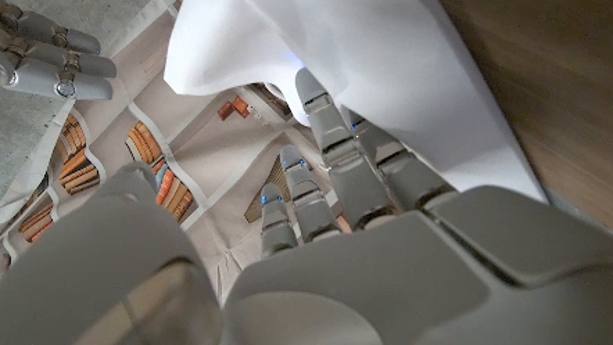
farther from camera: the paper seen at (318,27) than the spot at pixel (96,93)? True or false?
false
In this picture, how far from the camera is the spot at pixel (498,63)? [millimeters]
Approximately 118 mm.
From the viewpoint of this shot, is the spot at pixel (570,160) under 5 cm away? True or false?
false
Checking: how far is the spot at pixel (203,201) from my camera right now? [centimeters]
Around 55.5 cm.
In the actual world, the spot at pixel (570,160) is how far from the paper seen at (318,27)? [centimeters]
Approximately 10.6 cm.
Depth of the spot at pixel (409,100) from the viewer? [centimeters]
Roughly 12.7 cm.
